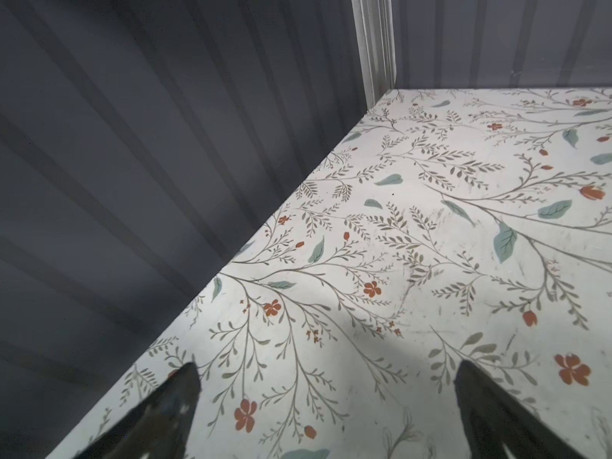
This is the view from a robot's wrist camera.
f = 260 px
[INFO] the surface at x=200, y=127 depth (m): 0.28
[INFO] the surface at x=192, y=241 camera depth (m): 0.30
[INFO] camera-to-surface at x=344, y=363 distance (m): 0.18
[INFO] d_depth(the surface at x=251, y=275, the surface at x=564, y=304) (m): 0.11
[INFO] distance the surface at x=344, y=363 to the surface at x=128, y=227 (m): 0.22
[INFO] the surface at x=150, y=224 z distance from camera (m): 0.27
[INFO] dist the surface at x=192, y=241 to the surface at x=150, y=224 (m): 0.05
